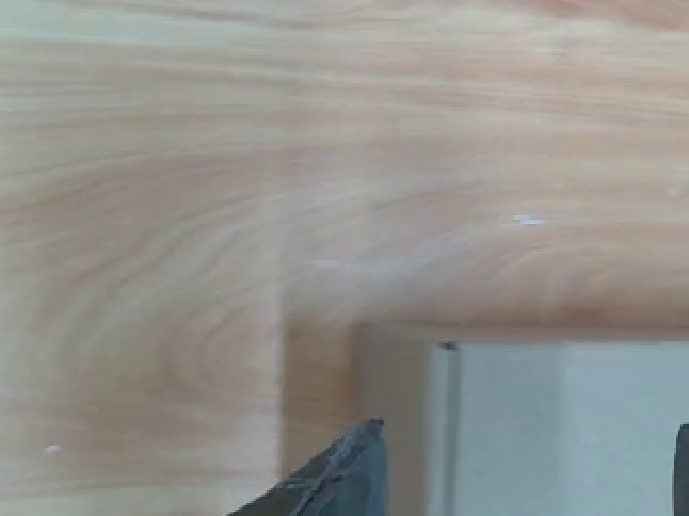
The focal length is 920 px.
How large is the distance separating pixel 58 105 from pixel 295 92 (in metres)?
0.053

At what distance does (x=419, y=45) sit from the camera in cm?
24.9

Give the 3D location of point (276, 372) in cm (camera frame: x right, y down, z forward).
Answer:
(-1.6, 2.9, 23.8)

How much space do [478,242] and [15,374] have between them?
0.386ft

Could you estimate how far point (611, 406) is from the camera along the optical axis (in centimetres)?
21.2

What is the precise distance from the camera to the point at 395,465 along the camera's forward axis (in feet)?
0.701

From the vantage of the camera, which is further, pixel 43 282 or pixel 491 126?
pixel 491 126

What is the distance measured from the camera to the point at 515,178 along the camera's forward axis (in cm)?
25.8

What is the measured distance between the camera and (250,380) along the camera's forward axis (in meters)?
0.236

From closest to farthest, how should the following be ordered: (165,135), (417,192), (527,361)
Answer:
(527,361) → (165,135) → (417,192)

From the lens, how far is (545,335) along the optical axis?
214 mm

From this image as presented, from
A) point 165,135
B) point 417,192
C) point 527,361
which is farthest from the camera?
point 417,192

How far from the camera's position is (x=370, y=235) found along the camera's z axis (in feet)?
0.804

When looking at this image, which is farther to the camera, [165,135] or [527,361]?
[165,135]

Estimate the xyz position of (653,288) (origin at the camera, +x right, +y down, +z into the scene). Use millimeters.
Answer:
(96, 9, 275)

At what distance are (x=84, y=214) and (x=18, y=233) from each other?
0.046 ft

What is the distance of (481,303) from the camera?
256 mm

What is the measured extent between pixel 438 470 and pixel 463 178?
0.291 ft

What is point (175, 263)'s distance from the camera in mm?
230

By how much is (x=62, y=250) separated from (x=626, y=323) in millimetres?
155

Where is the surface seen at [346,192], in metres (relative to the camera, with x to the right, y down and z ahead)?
(0.002, -0.016, 0.243)

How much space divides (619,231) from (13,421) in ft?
0.551
